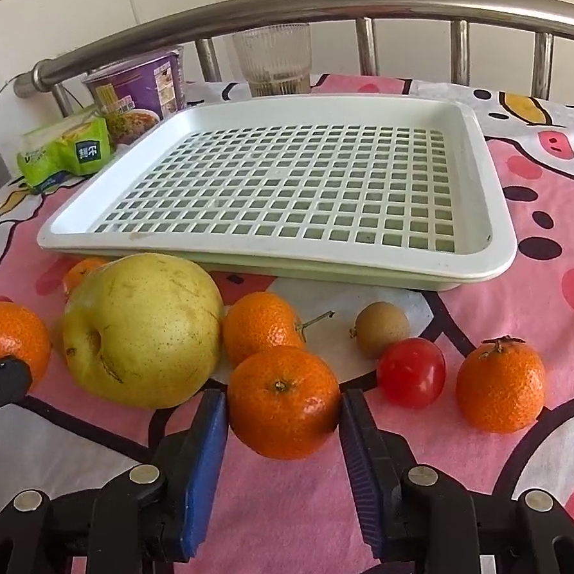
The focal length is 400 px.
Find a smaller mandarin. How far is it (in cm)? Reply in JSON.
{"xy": [284, 403], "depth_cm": 11.2}
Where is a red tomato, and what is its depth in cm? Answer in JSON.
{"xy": [411, 371], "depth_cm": 14.6}
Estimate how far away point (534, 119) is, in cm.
35.9
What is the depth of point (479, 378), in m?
0.13
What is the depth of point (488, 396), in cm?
12.9
